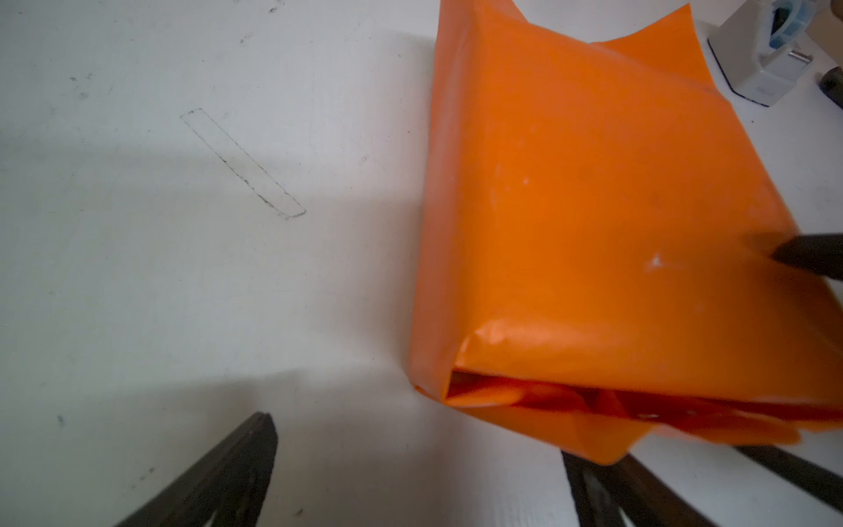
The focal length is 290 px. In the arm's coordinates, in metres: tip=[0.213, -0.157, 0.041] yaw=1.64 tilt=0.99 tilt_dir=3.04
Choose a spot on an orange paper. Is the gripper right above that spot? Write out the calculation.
Orange paper: at (610, 315)
Going straight down, the gripper lands at: (400, 429)
Error right in the picture ~ 0.041 m
Error up in the picture ~ 0.024 m
Picture right, in the arm's axes = (cos(yaw), sin(yaw)) = (cos(1.64), sin(1.64)) = (-0.069, 0.998)
Picture up, in the arm's axes = (-sin(yaw), cos(yaw)) = (-0.998, -0.069)
Move = error right * picture right + error up * picture up = 0.041 * (-0.069, 0.998) + 0.024 * (-0.998, -0.069) = (-0.027, 0.039) m
Target = tip + move = (0.213, -0.157) + (-0.027, 0.039) = (0.186, -0.118) m
Distance to move = sqrt((-0.027)**2 + 0.039**2) = 0.047 m
Lined up (within 0.02 m)? 0.047 >= 0.02, so no
